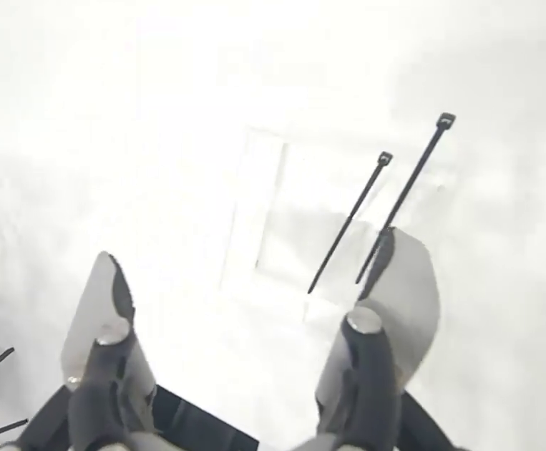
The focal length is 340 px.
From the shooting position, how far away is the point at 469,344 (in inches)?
6.87

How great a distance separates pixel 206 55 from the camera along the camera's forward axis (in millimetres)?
207

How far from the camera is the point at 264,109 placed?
198 mm

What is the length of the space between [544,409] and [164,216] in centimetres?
24.9

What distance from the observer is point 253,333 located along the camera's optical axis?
224mm

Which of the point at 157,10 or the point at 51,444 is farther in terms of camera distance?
the point at 157,10

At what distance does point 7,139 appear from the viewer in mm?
306

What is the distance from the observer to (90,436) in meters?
0.058

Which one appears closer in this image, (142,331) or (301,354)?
(301,354)

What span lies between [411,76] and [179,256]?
18.1 cm

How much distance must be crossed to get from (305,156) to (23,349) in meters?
2.540

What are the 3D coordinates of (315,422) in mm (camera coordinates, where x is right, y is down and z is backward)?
(30, 136, -215)

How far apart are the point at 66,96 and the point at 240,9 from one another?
0.167 meters

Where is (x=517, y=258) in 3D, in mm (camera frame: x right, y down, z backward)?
(115, 16, -162)

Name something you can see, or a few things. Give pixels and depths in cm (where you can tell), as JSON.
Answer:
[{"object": "clear sheet", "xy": [269, 207]}, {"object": "long tie", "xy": [407, 188]}, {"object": "desk", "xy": [68, 71], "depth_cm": 25.6}, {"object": "short tie", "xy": [367, 189]}]

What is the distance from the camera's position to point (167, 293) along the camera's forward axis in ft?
0.824

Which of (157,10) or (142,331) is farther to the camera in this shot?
(142,331)

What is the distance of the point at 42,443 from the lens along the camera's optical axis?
67 mm
